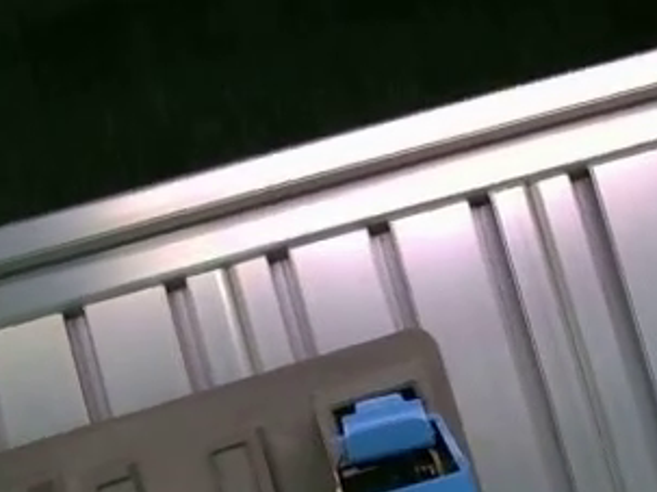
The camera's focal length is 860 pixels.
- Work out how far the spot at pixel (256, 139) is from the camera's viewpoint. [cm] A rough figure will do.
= 112
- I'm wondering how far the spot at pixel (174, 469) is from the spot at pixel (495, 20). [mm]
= 947
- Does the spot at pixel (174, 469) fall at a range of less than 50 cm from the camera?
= Yes
